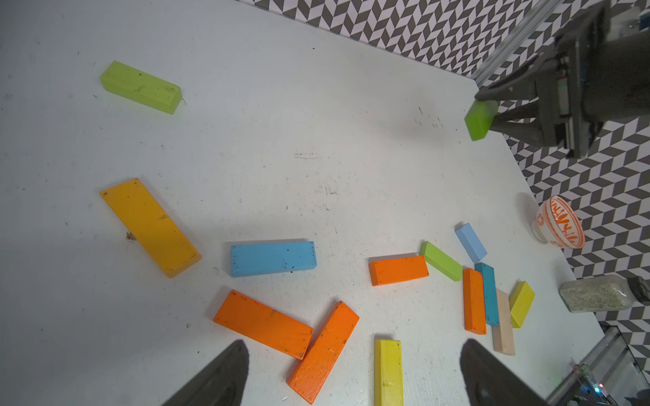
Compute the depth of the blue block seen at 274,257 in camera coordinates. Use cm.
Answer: roughly 24.4cm
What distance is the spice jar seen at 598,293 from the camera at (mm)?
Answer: roughly 418mm
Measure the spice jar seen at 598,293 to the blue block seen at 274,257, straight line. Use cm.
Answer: roughly 57.8cm
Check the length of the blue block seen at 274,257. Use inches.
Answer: roughly 3.5in
